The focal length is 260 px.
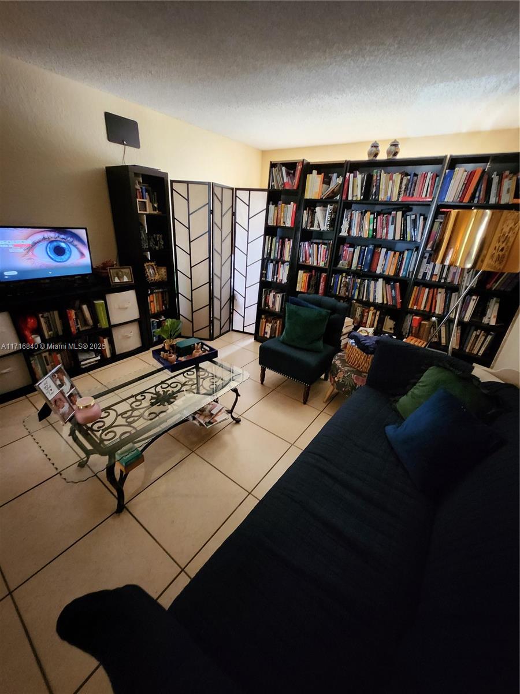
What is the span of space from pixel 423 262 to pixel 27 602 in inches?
127

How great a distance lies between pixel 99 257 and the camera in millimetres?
2695

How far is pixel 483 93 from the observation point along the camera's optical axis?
1.80 m

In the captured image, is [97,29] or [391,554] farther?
[97,29]

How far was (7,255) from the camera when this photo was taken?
1.99 m

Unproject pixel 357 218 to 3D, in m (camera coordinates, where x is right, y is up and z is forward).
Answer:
(0.94, 1.23, 2.51)

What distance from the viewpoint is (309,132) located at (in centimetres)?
286

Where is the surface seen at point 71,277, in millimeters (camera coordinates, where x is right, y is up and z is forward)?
(-1706, 632, 2371)

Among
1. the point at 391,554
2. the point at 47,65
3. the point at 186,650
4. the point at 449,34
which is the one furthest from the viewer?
the point at 47,65

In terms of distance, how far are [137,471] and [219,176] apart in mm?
3632

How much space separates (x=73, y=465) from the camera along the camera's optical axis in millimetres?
1257

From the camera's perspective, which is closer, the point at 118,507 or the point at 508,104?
the point at 118,507

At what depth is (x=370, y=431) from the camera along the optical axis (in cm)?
146

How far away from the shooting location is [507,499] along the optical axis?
818 millimetres

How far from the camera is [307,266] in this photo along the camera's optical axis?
3.01 meters

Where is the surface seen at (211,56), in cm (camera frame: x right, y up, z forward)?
(-30, 180, 162)

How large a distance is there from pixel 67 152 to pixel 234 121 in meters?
1.64

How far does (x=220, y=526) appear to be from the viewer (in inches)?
53.7

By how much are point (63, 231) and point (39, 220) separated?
23cm

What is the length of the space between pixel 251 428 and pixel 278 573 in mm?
1191

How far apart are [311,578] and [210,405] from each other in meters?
1.29

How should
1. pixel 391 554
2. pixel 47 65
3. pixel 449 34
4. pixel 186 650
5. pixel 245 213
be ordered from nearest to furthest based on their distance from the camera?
pixel 186 650
pixel 391 554
pixel 449 34
pixel 47 65
pixel 245 213
